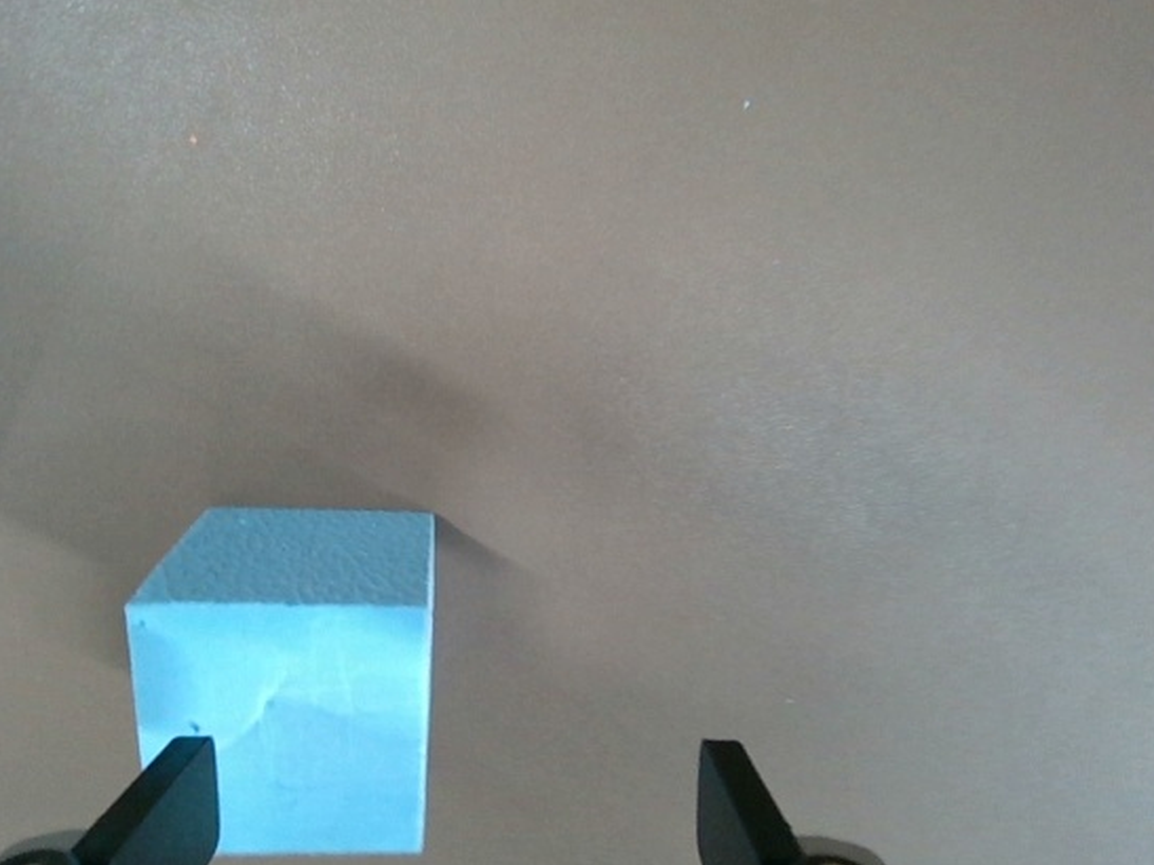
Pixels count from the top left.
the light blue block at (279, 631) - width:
0.059 m
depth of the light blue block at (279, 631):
0.163 m
